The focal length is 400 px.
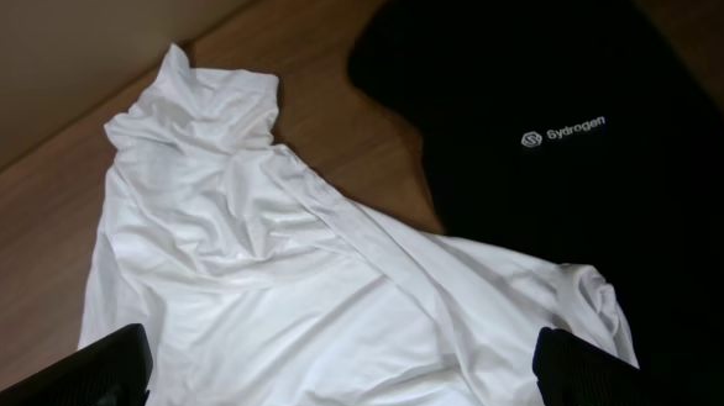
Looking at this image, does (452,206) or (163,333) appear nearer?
(452,206)

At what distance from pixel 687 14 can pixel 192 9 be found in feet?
1.722

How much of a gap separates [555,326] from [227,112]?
1.388 ft

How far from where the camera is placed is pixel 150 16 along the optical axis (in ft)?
1.396

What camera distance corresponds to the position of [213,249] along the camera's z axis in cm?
45.2

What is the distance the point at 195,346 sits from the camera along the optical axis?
46.0 cm

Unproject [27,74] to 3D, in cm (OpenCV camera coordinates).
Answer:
(-35.4, -13.6, 40.9)

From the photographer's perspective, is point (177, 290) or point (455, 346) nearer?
point (455, 346)

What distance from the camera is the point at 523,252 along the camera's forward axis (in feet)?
1.335

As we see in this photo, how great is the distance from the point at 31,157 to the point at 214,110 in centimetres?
27.4

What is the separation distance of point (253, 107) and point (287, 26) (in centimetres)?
10.9

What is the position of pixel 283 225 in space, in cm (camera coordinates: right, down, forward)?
(-8.9, 2.5, 45.5)

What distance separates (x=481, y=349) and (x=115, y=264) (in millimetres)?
427

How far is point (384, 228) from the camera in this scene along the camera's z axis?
1.415 ft

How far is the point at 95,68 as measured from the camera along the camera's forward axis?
0.453 m

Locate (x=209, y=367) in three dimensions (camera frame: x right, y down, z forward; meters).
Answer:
(-0.175, 0.189, 0.455)

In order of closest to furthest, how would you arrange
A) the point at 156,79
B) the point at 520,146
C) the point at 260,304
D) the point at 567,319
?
1. the point at 567,319
2. the point at 520,146
3. the point at 260,304
4. the point at 156,79

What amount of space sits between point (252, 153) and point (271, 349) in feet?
0.731

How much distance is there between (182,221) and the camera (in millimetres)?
459

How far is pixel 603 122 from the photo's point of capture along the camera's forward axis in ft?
1.318

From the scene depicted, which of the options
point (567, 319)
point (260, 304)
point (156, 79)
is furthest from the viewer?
point (156, 79)

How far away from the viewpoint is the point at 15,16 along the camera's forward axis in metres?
0.344
